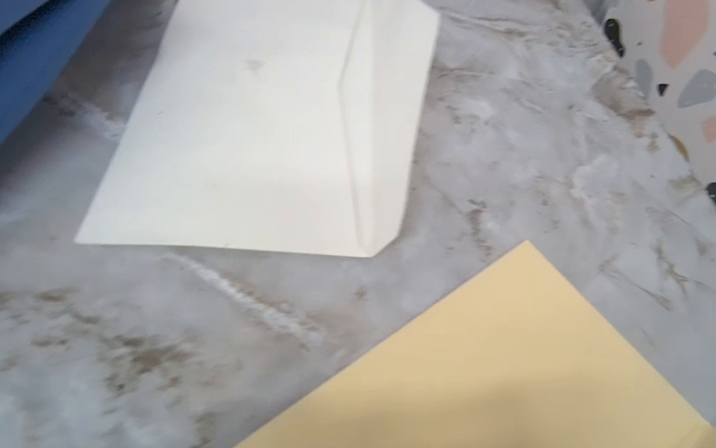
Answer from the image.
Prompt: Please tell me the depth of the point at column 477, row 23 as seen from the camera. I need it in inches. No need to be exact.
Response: About 13 in.

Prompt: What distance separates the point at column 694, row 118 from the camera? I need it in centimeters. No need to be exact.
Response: The depth is 32 cm.

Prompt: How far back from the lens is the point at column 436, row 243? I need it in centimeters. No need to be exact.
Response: 20 cm, roughly.

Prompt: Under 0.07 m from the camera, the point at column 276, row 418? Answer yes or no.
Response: no

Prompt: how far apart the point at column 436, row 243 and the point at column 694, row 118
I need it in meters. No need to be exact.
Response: roughly 0.28 m

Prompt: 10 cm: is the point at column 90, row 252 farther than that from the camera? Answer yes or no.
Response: yes

